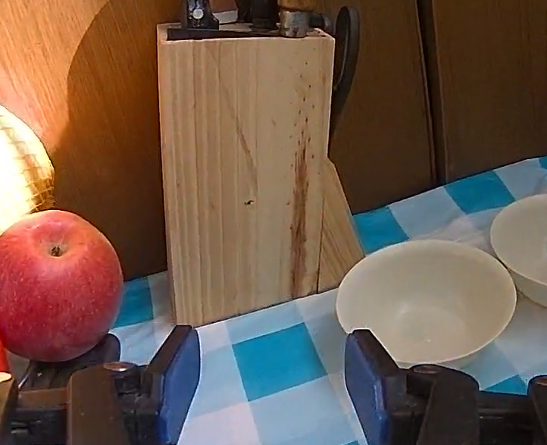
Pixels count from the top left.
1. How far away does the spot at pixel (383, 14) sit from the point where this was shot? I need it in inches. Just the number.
16.6
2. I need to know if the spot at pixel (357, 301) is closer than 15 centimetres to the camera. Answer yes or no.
No
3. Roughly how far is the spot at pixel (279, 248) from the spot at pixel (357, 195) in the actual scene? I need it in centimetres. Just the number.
12.5
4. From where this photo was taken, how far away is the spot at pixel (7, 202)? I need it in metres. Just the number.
0.312
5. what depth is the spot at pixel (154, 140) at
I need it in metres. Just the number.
0.431
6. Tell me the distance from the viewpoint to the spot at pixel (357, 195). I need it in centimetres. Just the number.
50.4
